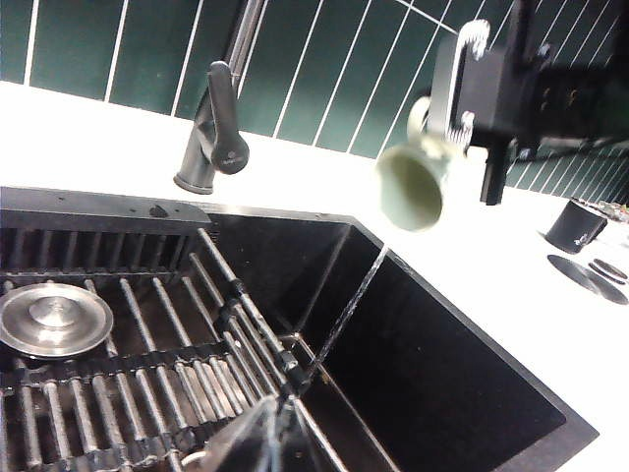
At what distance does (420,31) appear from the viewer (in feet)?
2.317

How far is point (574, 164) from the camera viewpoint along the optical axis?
1276mm

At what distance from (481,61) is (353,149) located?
0.468 meters

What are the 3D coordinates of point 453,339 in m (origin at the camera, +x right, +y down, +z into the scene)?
(0.150, 0.118, 0.514)

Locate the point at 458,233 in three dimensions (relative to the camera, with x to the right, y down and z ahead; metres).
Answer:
(0.248, -0.007, 0.818)

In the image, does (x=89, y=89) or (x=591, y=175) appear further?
(x=591, y=175)

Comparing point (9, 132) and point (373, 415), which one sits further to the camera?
point (373, 415)

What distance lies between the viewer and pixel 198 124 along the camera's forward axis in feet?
1.630

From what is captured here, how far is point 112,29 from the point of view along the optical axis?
46.9 cm

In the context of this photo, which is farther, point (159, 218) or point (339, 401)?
point (339, 401)

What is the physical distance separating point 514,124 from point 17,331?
0.399 meters

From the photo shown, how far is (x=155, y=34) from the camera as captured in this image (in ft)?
1.623

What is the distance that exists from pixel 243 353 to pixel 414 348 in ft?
0.781

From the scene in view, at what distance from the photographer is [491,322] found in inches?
21.63

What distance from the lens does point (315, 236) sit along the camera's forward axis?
1.997ft

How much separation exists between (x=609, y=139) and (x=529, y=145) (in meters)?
0.054

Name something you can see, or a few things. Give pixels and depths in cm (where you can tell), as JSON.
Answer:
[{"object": "small black cup", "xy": [577, 226], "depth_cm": 97.7}, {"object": "mug", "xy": [412, 186]}, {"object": "white counter", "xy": [471, 265], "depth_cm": 69.1}, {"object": "round metal drain plug", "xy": [49, 316], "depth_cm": 35.3}]

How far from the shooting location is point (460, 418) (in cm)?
50.1
